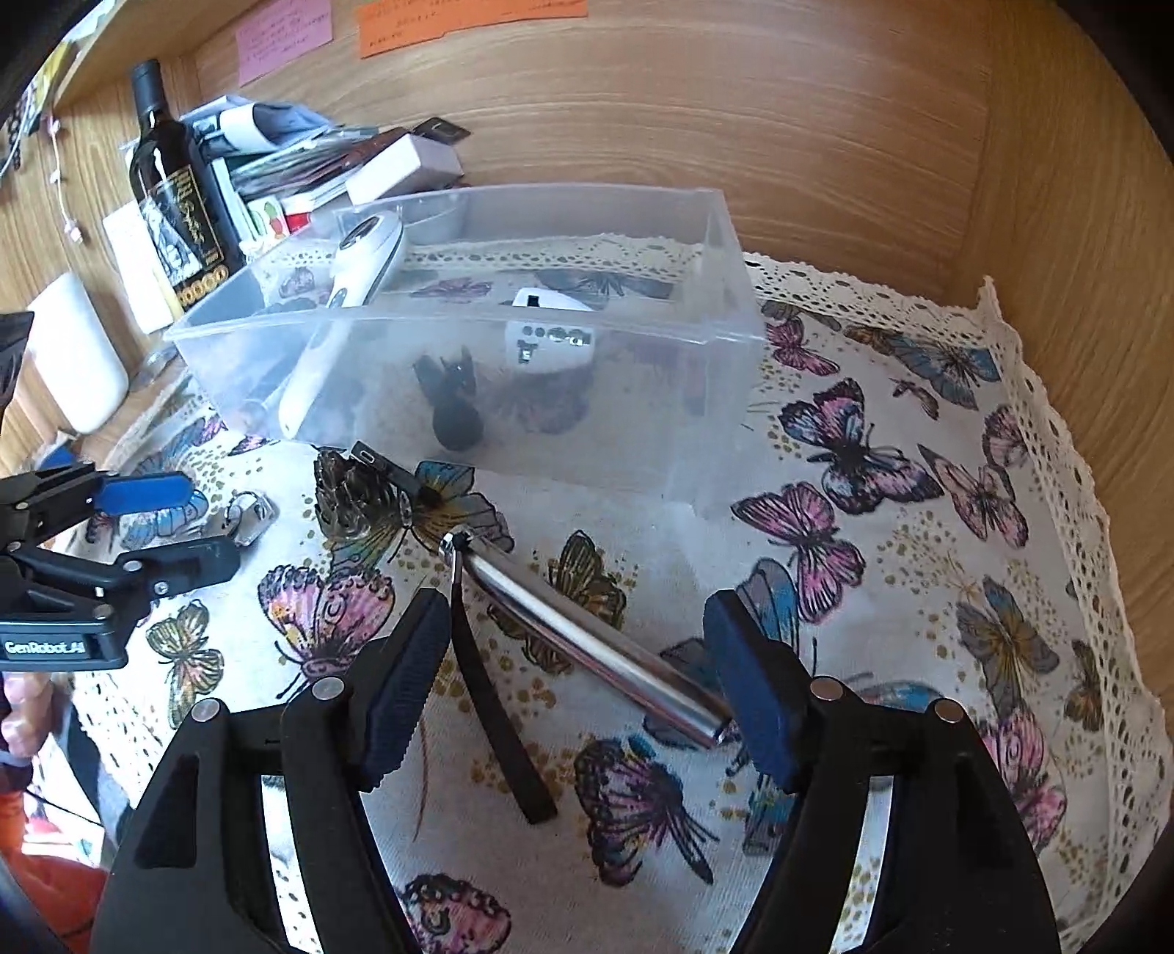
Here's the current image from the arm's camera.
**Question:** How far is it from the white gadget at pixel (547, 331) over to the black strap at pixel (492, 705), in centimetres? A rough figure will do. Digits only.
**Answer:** 11

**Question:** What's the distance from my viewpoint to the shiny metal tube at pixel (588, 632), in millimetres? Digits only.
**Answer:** 121

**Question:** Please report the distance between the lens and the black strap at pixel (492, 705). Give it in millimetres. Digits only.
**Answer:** 118

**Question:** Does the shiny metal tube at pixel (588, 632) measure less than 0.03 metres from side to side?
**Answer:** Yes.

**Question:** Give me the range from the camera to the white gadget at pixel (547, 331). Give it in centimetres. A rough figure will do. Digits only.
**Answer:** 11

